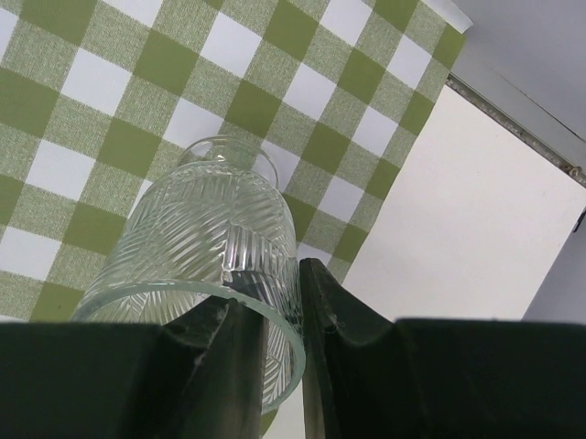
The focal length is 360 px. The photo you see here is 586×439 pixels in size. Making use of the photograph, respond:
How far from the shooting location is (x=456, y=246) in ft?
0.898

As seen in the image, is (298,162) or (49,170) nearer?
(49,170)

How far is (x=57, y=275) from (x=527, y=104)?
0.333 metres

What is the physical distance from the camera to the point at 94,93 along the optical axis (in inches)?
6.91

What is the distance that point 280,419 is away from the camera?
26.3cm

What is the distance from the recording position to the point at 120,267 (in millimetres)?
106

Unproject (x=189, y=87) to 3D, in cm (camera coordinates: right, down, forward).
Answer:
(-5.3, -6.8, 18.8)

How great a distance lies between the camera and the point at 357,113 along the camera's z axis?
22.1cm

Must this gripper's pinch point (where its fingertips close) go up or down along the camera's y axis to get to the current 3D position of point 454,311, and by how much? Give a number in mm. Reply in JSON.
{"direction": "down", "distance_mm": 58}

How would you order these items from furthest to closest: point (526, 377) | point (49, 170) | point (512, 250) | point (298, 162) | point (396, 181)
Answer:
1. point (512, 250)
2. point (396, 181)
3. point (298, 162)
4. point (49, 170)
5. point (526, 377)

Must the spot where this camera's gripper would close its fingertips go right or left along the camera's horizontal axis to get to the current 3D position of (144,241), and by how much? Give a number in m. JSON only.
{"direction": "left", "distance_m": 0.043}

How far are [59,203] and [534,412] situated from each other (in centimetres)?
20.9

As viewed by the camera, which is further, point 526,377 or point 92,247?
point 92,247

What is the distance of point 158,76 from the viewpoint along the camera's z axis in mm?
183

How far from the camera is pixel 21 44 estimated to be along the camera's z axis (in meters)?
0.162

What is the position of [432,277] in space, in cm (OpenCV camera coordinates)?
(10.9, 4.7, 27.4)

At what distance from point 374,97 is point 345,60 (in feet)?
0.094

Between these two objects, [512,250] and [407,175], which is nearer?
[407,175]

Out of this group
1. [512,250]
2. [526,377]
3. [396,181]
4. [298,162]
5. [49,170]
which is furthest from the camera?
[512,250]

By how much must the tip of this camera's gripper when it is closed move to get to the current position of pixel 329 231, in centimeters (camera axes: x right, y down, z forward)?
(2.8, -0.9, 8.7)

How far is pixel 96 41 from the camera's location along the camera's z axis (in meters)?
0.170

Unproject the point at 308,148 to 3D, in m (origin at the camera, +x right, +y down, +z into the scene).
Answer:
(0.011, -0.041, 0.217)

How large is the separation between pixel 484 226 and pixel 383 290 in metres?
0.096

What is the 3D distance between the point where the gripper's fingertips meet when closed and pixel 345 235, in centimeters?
10.0

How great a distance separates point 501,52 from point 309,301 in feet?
0.777

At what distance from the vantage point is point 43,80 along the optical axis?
16.8cm

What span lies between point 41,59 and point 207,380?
18.4 centimetres
